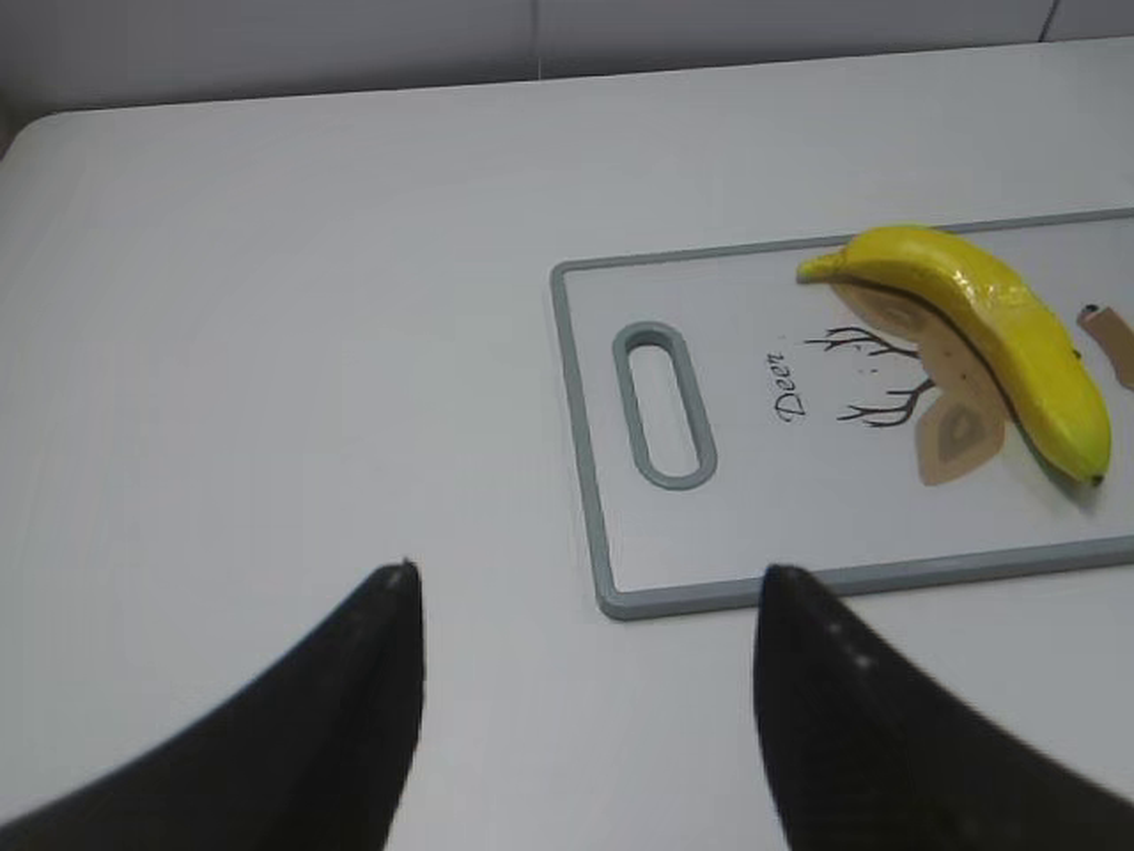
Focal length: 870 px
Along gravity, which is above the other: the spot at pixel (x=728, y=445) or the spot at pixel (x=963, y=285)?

spot at pixel (x=963, y=285)

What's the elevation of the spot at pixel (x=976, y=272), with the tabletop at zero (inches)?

1.4

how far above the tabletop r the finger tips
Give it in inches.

9.1

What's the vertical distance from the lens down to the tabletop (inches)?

13.5

